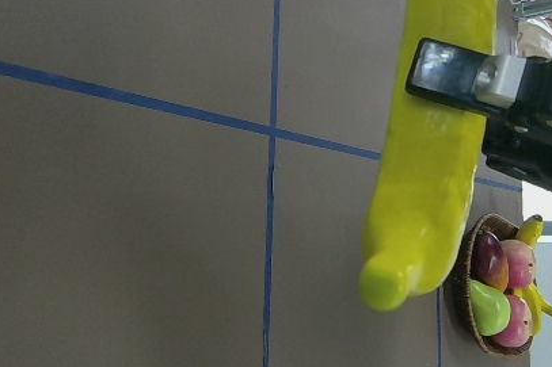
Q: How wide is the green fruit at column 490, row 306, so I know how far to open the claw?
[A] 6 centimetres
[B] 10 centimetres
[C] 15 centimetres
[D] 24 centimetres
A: [A] 6 centimetres
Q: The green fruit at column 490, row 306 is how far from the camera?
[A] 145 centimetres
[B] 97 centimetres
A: [B] 97 centimetres
